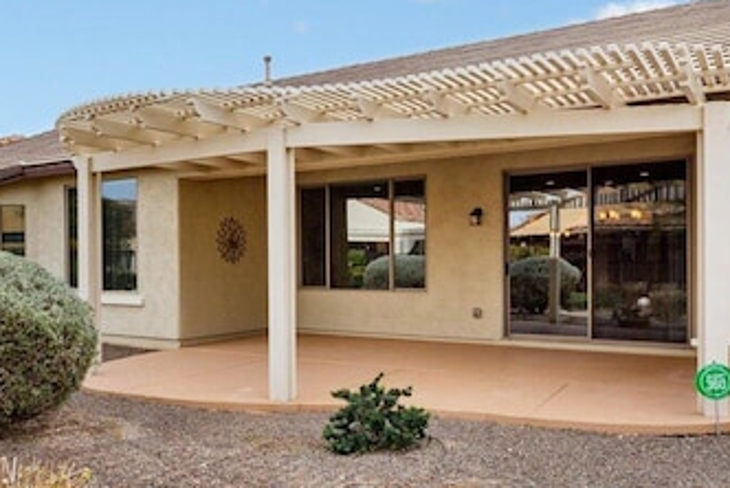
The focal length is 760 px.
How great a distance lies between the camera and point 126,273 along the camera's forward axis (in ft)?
39.5

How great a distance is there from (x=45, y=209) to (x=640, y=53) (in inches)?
415

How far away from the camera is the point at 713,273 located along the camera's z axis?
6.71 meters

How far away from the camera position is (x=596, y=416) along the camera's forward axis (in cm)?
670

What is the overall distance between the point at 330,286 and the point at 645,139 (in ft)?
17.2

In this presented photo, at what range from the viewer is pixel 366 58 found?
1593cm

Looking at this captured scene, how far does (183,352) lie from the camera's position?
10.8 m

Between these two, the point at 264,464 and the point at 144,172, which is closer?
the point at 264,464

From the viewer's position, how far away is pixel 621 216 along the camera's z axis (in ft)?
34.1

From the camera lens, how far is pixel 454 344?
36.5ft

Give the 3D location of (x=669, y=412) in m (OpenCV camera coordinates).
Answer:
(2.65, 1.49, 6.86)

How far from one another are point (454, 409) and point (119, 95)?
14.6ft

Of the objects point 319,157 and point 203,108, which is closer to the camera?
point 203,108

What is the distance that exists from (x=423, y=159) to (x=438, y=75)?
495cm

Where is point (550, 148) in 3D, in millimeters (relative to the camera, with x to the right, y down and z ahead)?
(2417, -1248, 10314)

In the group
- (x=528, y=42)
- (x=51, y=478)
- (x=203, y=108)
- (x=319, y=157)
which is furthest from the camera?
(x=528, y=42)

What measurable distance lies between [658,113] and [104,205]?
337 inches

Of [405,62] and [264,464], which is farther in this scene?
[405,62]

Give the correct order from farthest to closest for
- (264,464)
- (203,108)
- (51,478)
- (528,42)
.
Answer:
(528,42) → (203,108) → (264,464) → (51,478)

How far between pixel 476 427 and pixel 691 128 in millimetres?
3146

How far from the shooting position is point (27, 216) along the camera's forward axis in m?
13.4

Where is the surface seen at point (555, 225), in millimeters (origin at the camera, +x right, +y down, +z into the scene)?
(2589, -245, 10740)

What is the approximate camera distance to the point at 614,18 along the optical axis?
42.3 ft
